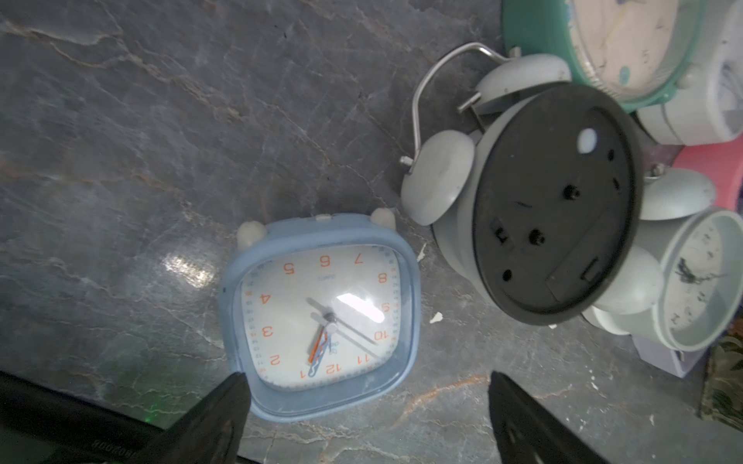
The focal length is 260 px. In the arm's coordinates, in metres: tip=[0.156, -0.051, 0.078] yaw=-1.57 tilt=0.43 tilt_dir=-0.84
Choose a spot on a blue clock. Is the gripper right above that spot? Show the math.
Blue clock: at (321, 318)
Going straight down, the gripper lands at: (347, 332)
Error right in the image ≈ -0.013 m
Error up in the image ≈ 0.009 m
Image right, in the arm's axes = (cos(yaw), sin(yaw)) = (cos(-1.57), sin(-1.57)) = (0.001, -1.000)
Image up, in the arm's axes = (-sin(yaw), cos(yaw)) = (1.000, 0.001)
Move = error right × image right + error up × image up = -0.013 × (0.001, -1.000) + 0.009 × (1.000, 0.001) = (0.009, 0.013) m
Target = tip + move = (0.156, -0.051) + (0.009, 0.013) = (0.165, -0.038) m
Distance to move = √(0.009² + 0.013²) = 0.016 m
Lined up (within 0.02 m)? 0.016 < 0.02, so yes
